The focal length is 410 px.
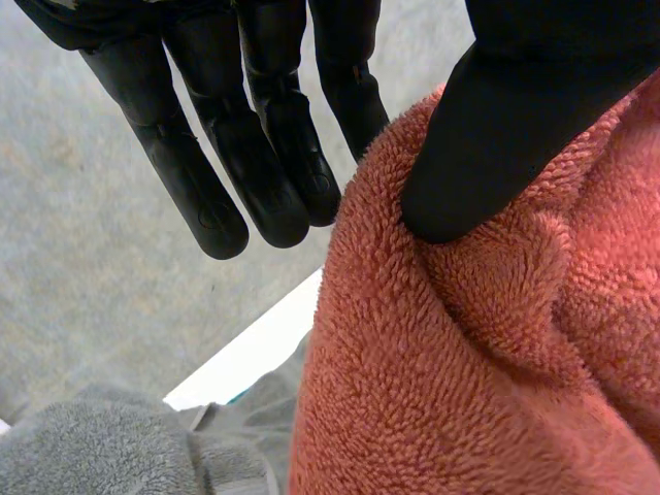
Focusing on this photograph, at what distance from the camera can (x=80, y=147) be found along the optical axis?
603 millimetres

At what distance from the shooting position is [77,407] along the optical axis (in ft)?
0.88

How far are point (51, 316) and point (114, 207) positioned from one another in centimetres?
19.3

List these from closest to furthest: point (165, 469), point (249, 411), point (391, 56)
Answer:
1. point (165, 469)
2. point (249, 411)
3. point (391, 56)

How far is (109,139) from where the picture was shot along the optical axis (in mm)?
617

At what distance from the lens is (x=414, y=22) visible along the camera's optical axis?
80.8 centimetres

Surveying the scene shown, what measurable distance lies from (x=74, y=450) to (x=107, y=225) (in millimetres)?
465

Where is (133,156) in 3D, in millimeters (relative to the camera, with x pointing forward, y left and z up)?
(634, 311, 149)

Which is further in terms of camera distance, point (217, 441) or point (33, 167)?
point (33, 167)

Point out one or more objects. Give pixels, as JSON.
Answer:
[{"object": "cloth", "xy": [464, 361]}]

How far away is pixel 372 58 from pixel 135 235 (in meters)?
0.54

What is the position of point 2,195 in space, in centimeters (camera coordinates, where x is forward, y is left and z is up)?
(57.3, 46.9, 8.0)

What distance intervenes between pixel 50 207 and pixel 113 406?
465mm

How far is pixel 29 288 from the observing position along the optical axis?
60.4 cm

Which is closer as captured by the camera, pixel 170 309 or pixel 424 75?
pixel 170 309

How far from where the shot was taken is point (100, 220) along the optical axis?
628 millimetres

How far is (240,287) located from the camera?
0.74 m

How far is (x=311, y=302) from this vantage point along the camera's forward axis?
68.6 centimetres
